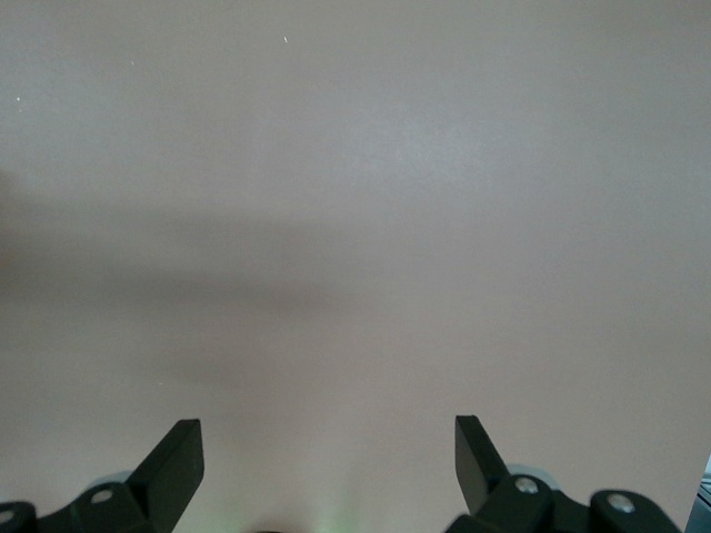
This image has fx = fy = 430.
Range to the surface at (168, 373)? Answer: 627 millimetres.
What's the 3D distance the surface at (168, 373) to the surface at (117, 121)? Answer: 355 millimetres.
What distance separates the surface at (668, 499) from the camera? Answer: 692 millimetres.
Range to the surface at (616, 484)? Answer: 685 millimetres.
